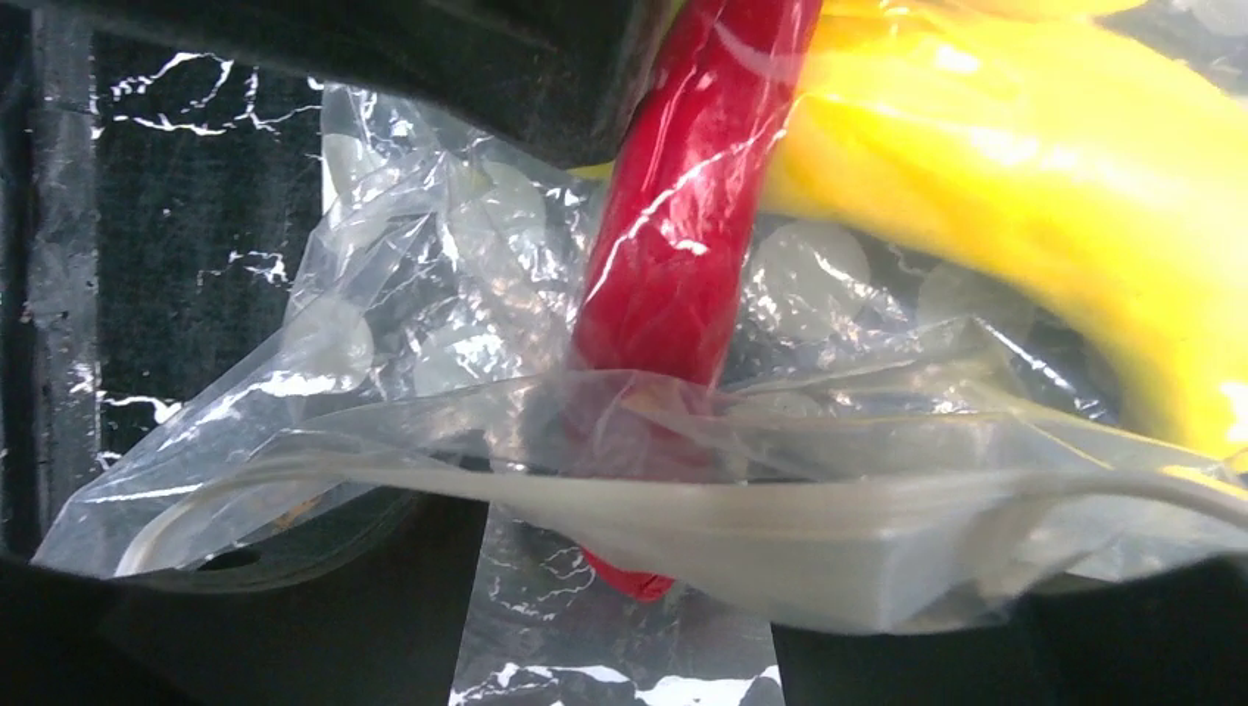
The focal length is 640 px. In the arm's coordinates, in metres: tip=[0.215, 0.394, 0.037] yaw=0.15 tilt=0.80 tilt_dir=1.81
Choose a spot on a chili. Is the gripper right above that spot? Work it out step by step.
Chili: at (676, 236)
Going straight down, the gripper lands at: (599, 422)
Gap right in the image ≈ 0.020 m
Gap up in the image ≈ 0.040 m
Image right, in the arm's axes = (cos(yaw), sin(yaw)) = (cos(0.15), sin(0.15)) = (0.989, 0.149)
Image up, in the arm's axes = (-sin(yaw), cos(yaw)) = (-0.149, 0.989)
Move = gap right × image right + gap up × image up = 0.020 × (0.989, 0.149) + 0.040 × (-0.149, 0.989) = (0.014, 0.043) m
Goal = tip + move = (0.215, 0.394) + (0.014, 0.043) = (0.229, 0.437) m
Distance to move = √(0.014² + 0.043²) = 0.045 m
Lined up (within 0.02 m)? 0.045 ≥ 0.02, so no
